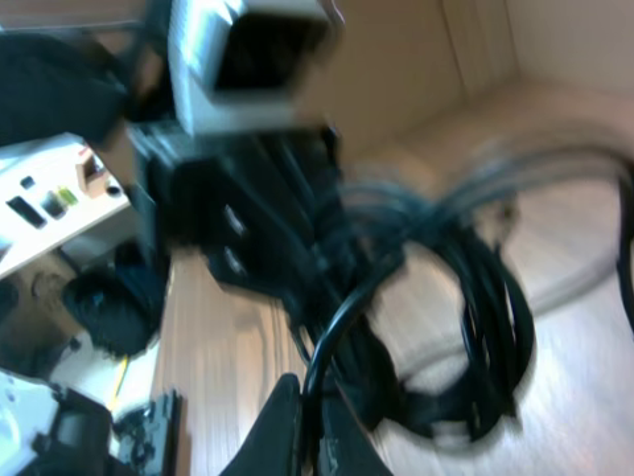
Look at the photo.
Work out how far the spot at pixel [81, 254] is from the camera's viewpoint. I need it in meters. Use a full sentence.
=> The estimated depth of the spot at pixel [81, 254] from the camera is 2.184 meters.
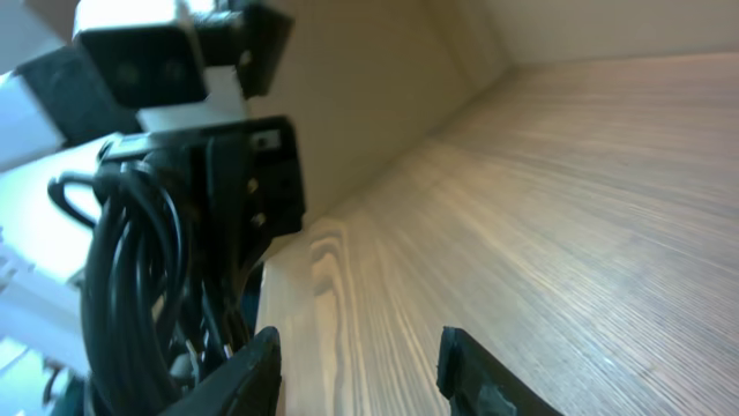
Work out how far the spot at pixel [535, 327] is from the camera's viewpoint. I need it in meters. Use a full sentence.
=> The estimated depth of the spot at pixel [535, 327] from the camera is 0.342 meters.
